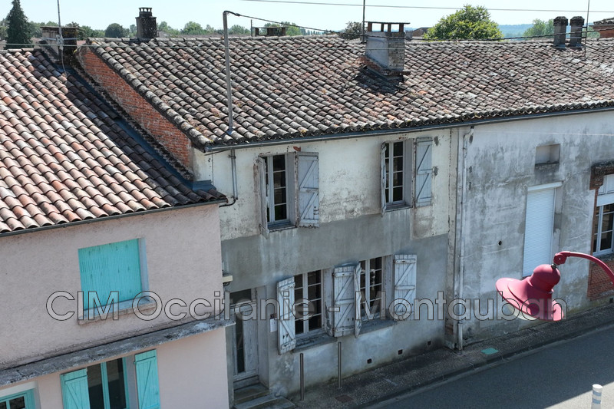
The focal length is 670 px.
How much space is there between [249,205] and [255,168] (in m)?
0.68

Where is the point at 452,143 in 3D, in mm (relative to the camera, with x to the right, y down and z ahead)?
(3102, -1293, 14242)

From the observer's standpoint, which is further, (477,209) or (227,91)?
(477,209)

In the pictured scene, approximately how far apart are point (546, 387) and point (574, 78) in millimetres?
7906

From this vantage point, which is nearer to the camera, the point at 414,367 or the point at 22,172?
the point at 22,172

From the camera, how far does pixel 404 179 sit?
551 inches

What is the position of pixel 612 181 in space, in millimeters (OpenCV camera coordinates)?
(7851, -593, 17188)

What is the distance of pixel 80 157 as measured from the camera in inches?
434

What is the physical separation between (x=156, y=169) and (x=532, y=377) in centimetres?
893

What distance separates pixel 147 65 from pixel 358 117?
4.27 m

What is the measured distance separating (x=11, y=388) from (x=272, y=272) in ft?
15.8

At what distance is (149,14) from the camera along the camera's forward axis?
48.2 ft

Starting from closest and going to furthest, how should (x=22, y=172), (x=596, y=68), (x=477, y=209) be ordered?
(x=22, y=172), (x=477, y=209), (x=596, y=68)

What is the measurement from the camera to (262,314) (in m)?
12.7

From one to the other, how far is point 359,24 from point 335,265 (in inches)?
1897

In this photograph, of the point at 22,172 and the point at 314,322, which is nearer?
the point at 22,172

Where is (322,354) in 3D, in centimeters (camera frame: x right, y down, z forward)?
(32, 302, 1348)

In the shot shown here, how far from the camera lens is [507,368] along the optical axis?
47.9 ft

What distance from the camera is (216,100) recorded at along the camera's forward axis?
12328mm

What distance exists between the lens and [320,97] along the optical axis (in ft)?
44.1

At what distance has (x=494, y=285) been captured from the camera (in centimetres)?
1562

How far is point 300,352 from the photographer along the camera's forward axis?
43.1ft

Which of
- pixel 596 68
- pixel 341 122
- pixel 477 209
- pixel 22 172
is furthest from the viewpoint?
pixel 596 68
